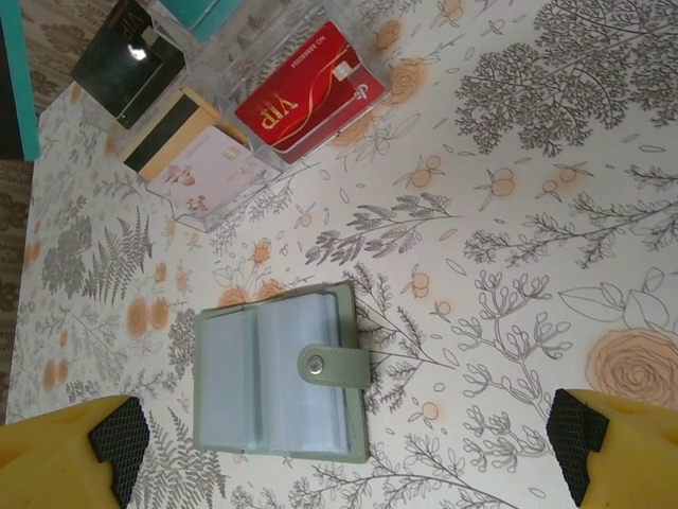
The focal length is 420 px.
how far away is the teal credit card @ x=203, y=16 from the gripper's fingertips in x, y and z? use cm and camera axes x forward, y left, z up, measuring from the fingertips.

16.6, 8.9, 18.6

